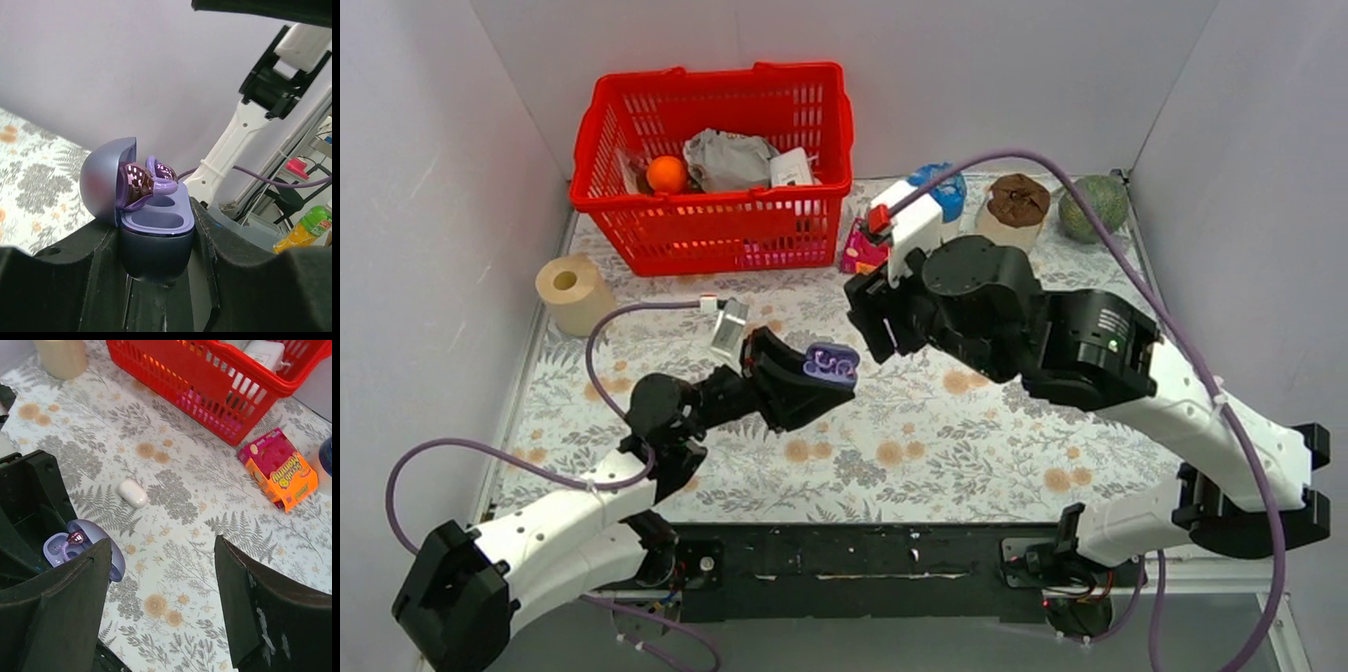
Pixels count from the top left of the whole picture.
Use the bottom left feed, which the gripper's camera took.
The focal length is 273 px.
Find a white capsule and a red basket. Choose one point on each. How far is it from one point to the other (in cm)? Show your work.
White capsule: pixel (132, 493), depth ≈ 54.7 cm
Red basket: pixel (221, 381), depth ≈ 47.4 cm
Difference in the image plane ≈ 25.2 cm
Depth difference = 54.7 - 47.4 = 7.3 cm
Total distance = √(difference in the image plane² + depth difference²) = √(25.2² + 7.3²) = 26.2 cm
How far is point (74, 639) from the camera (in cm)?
8.9
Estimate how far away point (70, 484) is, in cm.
56.8
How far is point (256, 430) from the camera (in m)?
0.644
